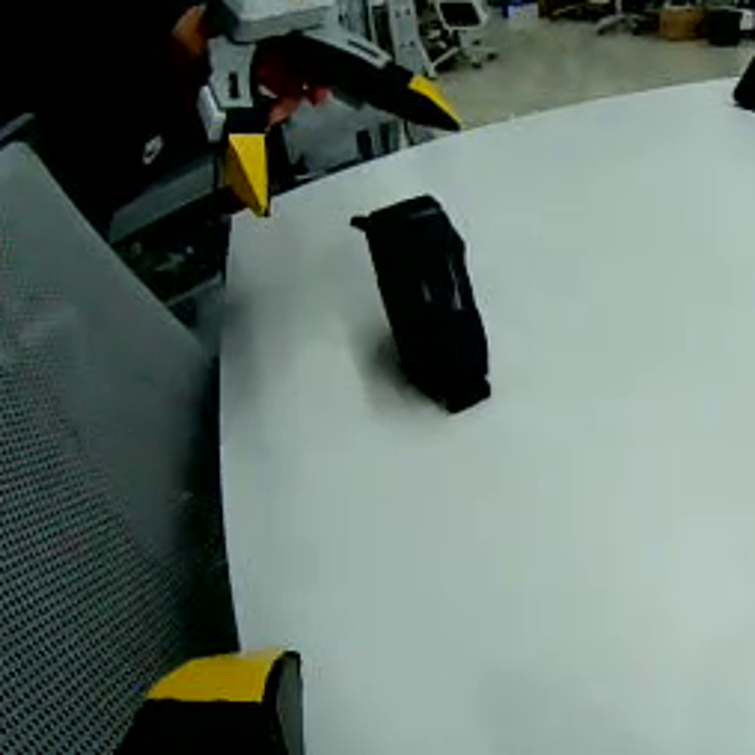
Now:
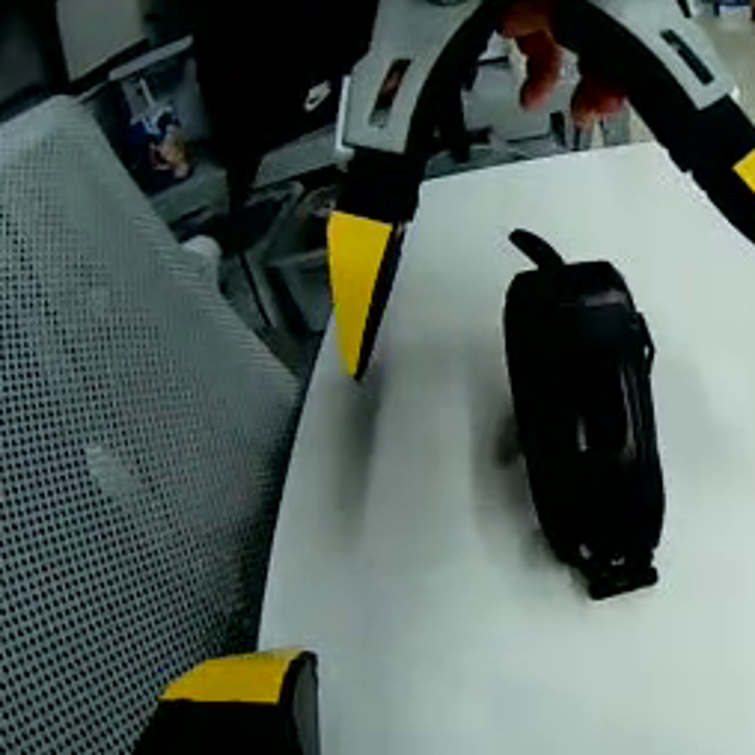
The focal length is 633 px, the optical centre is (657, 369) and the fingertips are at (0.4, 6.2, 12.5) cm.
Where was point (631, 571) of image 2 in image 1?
[472, 387]
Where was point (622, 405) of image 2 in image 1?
[450, 278]
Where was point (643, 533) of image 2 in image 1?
[476, 357]
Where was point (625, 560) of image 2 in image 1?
[465, 379]
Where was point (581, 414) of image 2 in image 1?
[424, 279]
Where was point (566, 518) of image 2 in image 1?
[424, 357]
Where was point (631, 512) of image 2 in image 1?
[466, 344]
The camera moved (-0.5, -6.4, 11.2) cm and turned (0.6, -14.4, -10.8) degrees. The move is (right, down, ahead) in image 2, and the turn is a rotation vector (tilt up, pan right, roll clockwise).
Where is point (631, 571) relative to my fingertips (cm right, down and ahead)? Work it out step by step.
Same point in image 1: (472, 387)
Lens distortion: small
Corrected for the turn = (472, 387) rotated by (-0.6, 14.4, 10.8) degrees = (634, 374)
Parallax in y = 374 - 571 = -197 px
Pixels from centre = 374 - 369 = 5 px
Depth = (focal length × move down - pixels from centre × move ahead) / parallax = (633 × (-6.4) - 5 × 11.2) / (-197) = (-4051.2 - 56) / (-197) = -4107.2 / (-197) = 20.8 cm
Right of the camera ≈ -0.9 cm
Down from the camera ≈ 6.9 cm
Offset = (right, down, depth) - fingertips = (-0.9, 6.9, 20.8) - (0.4, 6.2, 12.5) = (-1.3, 0.7, 8.3) cm
Is that point where the fingertips would close? no
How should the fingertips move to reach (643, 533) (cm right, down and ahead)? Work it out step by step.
Same point in image 1: (476, 357)
Lens distortion: small
Corrected for the turn = (476, 357) rotated by (-0.6, 14.4, 10.8) degrees = (643, 346)
Parallax in y = 346 - 533 = -187 px
Pixels from centre = 346 - 369 = -23 px
Depth = (focal length × move down - pixels from centre × move ahead) / parallax = (633 × (-6.4) - (-23) × 11.2) / (-187) = (-4051.2 - (-257.6)) / (-187) = -3793.6 / (-187) = 20.3 cm
Right of the camera = (x - centre x) × depth / focal length = (643 - 657) × 20.3 / 633 = -0.4 cm
Down from the camera = (y - centre y) × depth / focal length = (533 - 369) × 20.3 / 633 = 5.3 cm
Offset = (right, down, depth) - fingertips = (-0.4, 5.3, 20.3) - (0.4, 6.2, 12.5) = (-0.8, -0.9, 7.8) cm
Is that point where the fingertips would close? no
